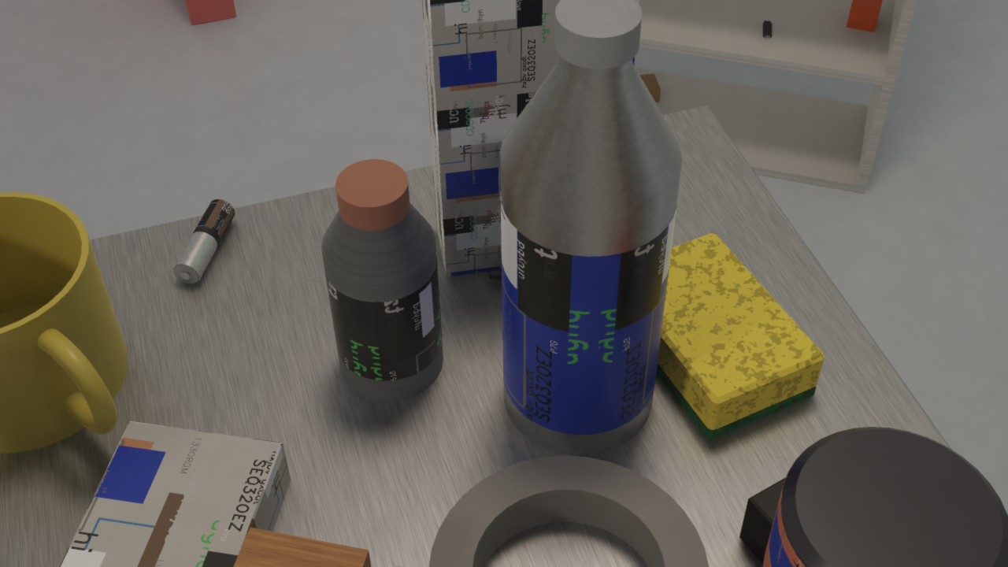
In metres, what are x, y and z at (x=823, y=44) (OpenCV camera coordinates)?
(0.506, -0.379, 1.981)

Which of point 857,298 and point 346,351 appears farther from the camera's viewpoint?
point 857,298

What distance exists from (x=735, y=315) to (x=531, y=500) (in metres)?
0.135

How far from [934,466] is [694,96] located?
188.4 cm

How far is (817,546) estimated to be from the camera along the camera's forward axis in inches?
15.68

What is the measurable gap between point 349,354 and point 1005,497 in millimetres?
1352

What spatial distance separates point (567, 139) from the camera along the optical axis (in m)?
0.447

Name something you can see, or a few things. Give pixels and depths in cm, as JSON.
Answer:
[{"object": "bottle", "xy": [383, 284], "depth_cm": 52.5}, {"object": "battery", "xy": [204, 242], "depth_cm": 63.7}]

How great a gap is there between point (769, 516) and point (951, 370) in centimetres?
143.2

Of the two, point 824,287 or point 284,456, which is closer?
point 284,456

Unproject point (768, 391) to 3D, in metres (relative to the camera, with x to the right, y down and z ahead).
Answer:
(0.118, 0.048, 0.558)

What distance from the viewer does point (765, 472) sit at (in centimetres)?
55.2

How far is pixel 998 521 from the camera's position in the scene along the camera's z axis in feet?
1.327

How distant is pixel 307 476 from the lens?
0.552m

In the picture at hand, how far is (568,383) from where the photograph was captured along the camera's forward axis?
523mm

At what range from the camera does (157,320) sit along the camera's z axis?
617 millimetres

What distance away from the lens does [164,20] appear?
2.459 meters

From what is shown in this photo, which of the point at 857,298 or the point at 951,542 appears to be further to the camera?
the point at 857,298
